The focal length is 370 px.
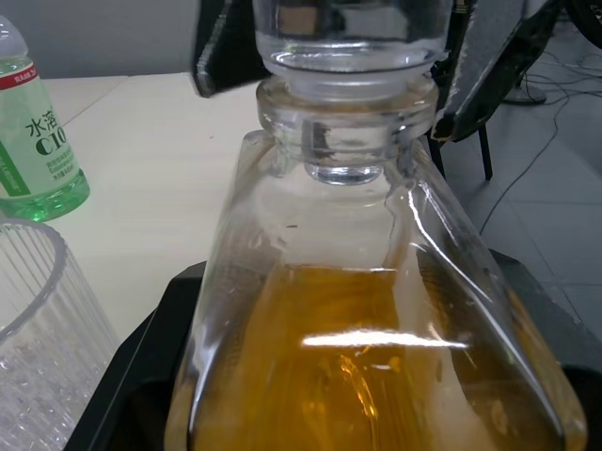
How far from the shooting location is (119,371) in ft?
0.211

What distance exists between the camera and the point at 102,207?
29.1cm

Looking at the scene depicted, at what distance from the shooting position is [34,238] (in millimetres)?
115

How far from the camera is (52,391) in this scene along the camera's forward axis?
95 mm

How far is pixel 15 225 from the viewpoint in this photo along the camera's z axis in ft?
0.380

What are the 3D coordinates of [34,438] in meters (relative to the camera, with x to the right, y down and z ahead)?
(-0.070, 0.057, 0.096)

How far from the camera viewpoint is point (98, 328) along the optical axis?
11.1 centimetres

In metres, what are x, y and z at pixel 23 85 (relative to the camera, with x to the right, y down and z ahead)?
(-0.185, -0.091, 0.244)

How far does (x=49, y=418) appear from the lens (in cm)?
9.7

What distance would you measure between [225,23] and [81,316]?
0.086 m

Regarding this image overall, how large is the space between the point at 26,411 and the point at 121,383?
5.2 cm

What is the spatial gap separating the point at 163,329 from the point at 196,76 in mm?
47

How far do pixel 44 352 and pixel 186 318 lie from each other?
47mm

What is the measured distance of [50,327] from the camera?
0.296 ft

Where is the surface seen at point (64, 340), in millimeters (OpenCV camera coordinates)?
(-62, 31, 96)

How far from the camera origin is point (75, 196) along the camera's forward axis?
28.9 cm

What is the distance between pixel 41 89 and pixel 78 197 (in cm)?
8.1
